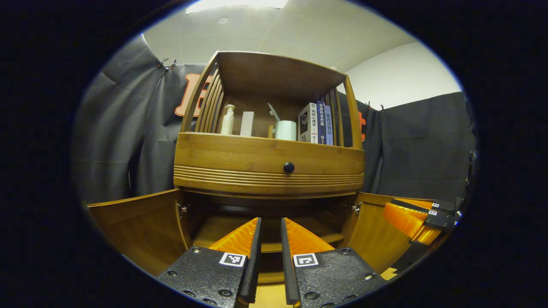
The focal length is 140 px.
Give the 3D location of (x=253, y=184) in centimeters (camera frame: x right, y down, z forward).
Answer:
(-4.2, 6.7, 28.1)

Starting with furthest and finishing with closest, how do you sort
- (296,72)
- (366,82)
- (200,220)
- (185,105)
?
(366,82) > (185,105) > (296,72) > (200,220)

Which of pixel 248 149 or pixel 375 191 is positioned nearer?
pixel 248 149

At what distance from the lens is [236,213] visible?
0.582 meters

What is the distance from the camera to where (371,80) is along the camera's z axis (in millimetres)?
1106

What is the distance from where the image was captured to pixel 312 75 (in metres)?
0.489

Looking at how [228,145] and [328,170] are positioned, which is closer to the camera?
[228,145]

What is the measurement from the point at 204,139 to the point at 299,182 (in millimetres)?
238

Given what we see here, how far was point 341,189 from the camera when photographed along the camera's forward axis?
1.056 ft

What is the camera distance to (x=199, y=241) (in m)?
0.278

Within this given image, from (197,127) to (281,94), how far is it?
48.6 centimetres

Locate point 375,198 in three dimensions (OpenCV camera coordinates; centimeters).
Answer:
(27.7, 13.0, 28.0)

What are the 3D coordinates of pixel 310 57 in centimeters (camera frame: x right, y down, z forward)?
(49.1, -150.4, 134.5)

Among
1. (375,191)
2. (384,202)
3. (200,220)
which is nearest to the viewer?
(384,202)

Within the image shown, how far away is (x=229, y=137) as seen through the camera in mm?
283

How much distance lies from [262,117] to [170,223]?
0.638 meters

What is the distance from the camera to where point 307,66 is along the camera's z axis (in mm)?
431

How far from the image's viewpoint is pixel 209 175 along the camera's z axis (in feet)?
0.865

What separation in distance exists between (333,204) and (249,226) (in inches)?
18.03

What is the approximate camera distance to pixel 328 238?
372 mm

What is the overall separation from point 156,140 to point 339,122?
825 millimetres

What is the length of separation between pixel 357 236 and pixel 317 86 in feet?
2.371
